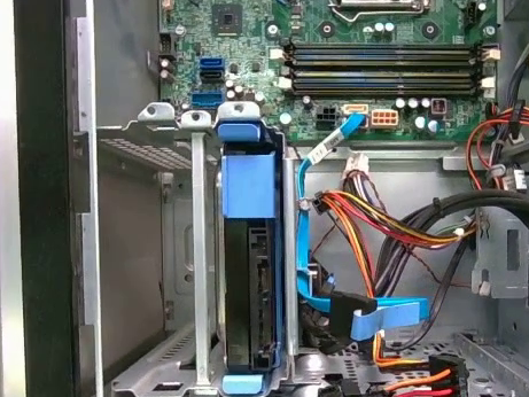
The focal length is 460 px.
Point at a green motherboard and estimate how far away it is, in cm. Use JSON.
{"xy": [233, 13], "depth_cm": 32.9}
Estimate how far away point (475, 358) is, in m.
0.297
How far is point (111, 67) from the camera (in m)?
0.256
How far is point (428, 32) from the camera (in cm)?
33.3
